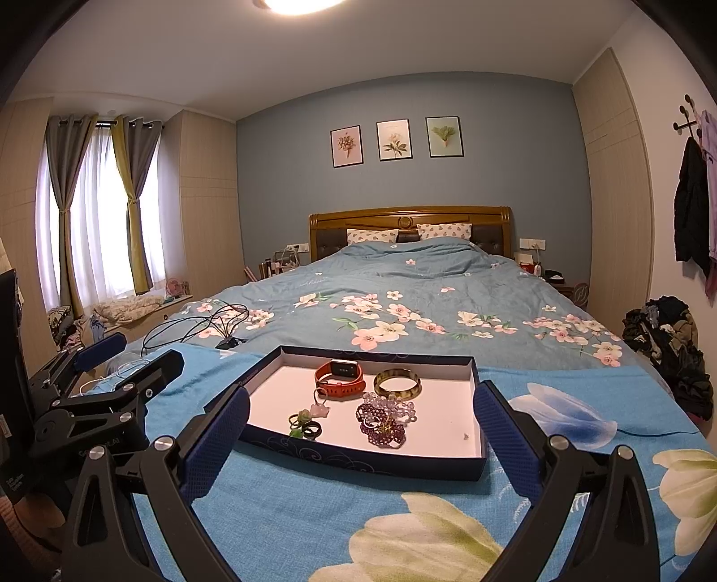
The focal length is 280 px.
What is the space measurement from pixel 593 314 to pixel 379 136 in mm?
2501

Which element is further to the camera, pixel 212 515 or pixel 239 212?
pixel 239 212

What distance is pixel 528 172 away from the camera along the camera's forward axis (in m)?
1.820

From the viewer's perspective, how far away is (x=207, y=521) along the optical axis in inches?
6.02

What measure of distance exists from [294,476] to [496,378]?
0.914 feet

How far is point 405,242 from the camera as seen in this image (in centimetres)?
218.7

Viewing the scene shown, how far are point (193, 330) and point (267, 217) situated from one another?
216.1cm

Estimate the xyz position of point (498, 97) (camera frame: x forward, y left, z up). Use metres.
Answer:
(1.662, -1.233, 1.899)

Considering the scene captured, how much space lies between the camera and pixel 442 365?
1.186ft

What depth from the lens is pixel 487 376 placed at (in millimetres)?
341

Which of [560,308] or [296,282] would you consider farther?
[296,282]

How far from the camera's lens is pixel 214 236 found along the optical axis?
2501 millimetres

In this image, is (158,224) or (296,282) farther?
(158,224)

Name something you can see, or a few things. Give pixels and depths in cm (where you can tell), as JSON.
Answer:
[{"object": "box", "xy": [358, 463], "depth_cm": 21.7}, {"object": "amber bangle", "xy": [397, 381]}, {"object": "purple bead bracelets", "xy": [385, 417]}, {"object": "orange watch", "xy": [339, 378]}]

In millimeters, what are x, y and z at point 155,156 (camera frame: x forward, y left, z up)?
(1922, 2125, 1600)

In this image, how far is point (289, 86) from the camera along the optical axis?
6.351ft

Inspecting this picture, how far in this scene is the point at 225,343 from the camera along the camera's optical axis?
0.754 metres

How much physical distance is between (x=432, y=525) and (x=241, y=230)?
3232 millimetres
